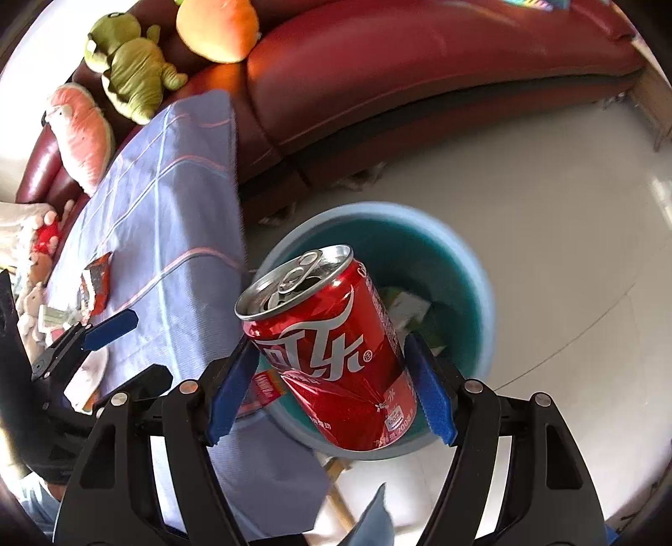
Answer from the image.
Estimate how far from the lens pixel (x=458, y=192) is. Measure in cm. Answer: 64.8 cm
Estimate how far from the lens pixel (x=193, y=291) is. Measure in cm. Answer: 20.2 cm
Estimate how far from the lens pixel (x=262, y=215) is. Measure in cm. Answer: 67.8 cm
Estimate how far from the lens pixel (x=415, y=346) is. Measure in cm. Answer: 9.7 cm
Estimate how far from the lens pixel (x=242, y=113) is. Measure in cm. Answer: 40.1 cm
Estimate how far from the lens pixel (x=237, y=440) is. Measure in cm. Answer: 15.2 cm
